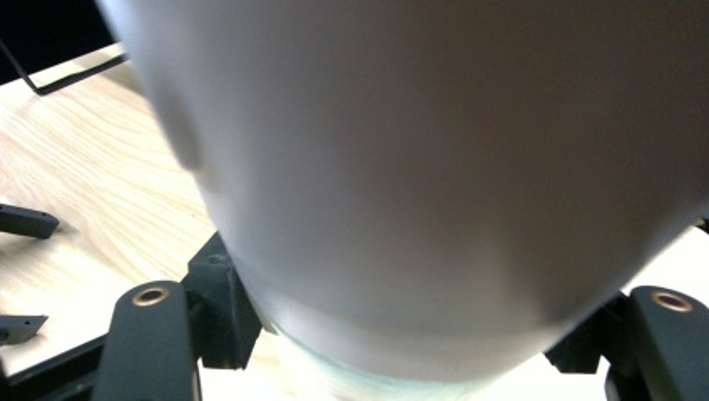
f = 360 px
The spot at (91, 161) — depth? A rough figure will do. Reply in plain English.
The distance from the camera to the spot at (91, 161) is 37 cm.
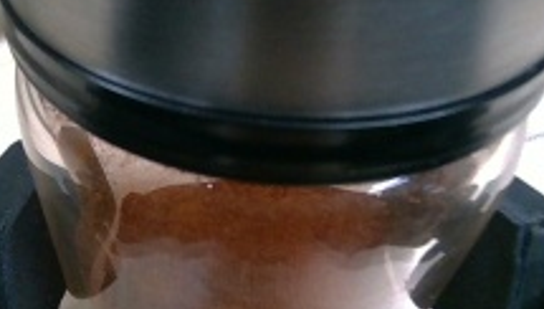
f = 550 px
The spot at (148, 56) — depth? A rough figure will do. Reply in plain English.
The distance from the camera to the spot at (148, 56) is 5 cm.
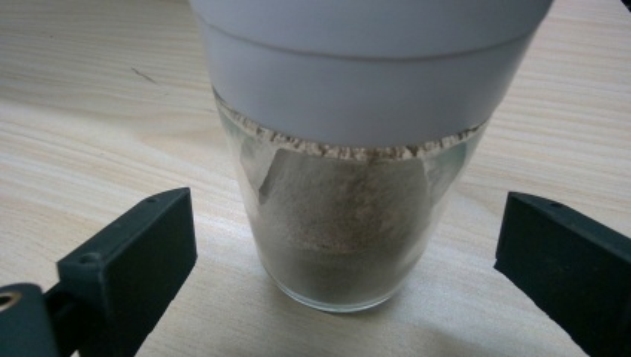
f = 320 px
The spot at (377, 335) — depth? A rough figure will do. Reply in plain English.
The distance from the camera to the spot at (377, 335) is 13 cm.
